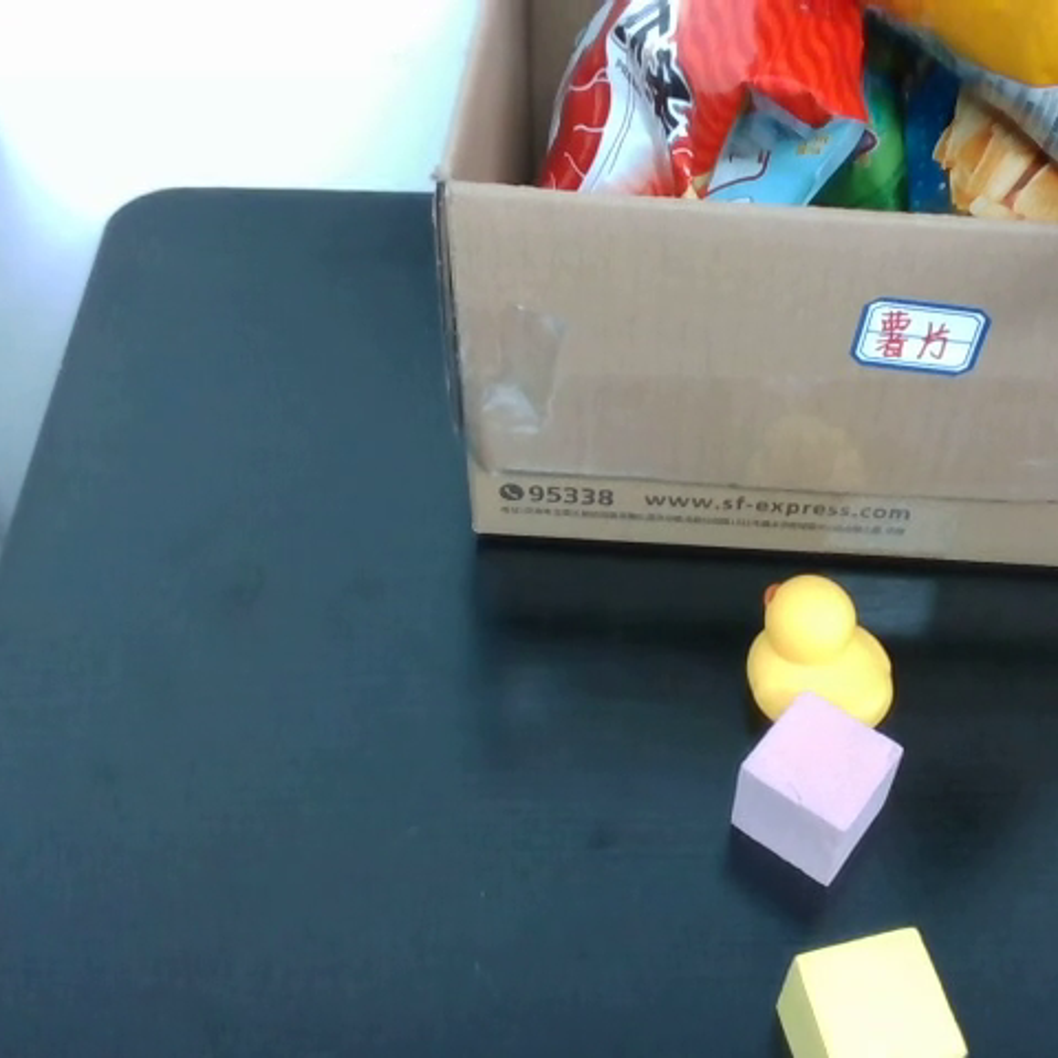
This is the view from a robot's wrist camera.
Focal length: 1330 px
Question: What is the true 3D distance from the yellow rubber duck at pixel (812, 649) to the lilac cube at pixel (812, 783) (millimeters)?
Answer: 54 millimeters.

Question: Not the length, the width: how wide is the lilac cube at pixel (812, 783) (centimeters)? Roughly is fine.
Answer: 4 centimeters.

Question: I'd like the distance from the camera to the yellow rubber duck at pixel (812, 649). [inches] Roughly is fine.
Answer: 17 inches.

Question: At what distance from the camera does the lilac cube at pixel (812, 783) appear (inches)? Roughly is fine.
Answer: 16 inches.

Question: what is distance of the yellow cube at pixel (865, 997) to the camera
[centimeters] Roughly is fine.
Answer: 36 centimeters.

